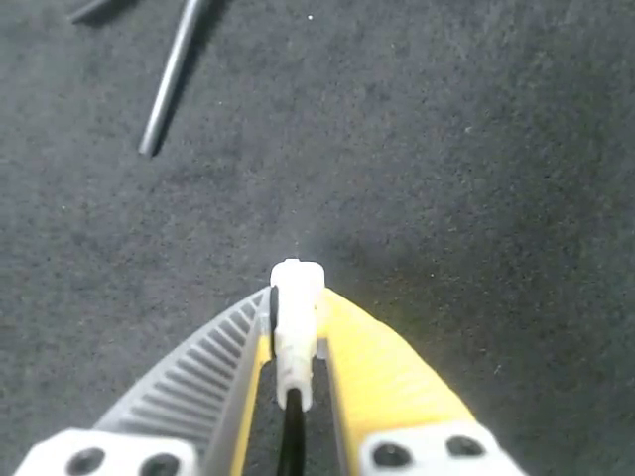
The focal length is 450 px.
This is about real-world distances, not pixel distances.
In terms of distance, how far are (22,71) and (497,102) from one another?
142 mm

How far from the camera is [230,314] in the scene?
11.6 cm

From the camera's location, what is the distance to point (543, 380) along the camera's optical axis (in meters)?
0.169

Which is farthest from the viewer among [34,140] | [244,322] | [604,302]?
[604,302]

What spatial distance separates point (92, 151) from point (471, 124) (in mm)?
117

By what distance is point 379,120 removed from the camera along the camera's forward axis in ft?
0.458

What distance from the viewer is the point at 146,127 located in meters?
0.136

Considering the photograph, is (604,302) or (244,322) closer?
(244,322)

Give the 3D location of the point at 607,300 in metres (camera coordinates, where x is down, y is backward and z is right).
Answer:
(0.024, -0.161, 0.107)

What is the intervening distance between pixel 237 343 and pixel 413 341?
0.260 feet

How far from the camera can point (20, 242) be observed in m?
0.146

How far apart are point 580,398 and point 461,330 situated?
0.188 feet

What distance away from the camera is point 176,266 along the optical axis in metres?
0.150

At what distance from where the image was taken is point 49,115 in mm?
135

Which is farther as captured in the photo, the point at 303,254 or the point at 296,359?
the point at 303,254

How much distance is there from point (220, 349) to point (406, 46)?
3.94 inches

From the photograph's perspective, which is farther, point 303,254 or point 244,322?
point 303,254

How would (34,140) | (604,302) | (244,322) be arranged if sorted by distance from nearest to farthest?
(244,322)
(34,140)
(604,302)

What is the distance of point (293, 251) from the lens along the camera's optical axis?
15.0 cm

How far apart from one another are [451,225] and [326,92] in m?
0.060

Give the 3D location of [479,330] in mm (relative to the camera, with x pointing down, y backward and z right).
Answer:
(35, -162, 62)

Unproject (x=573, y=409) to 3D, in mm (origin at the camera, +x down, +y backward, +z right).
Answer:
(68, -173, 102)

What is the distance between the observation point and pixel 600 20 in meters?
0.135
